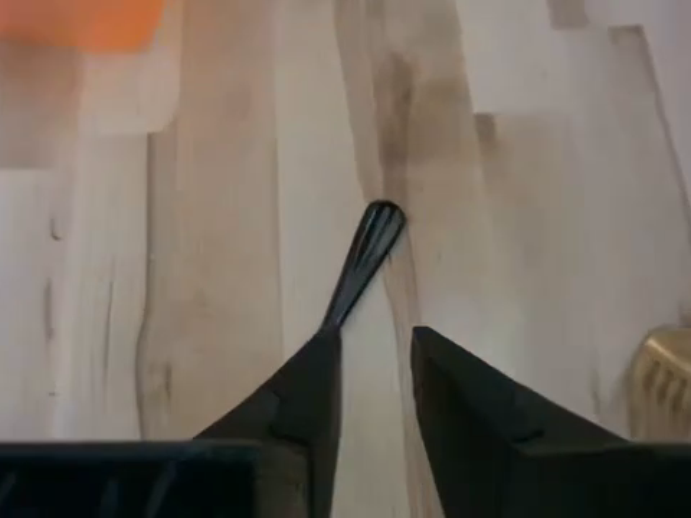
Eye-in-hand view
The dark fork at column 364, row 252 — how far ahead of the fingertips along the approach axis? 8.3 centimeters
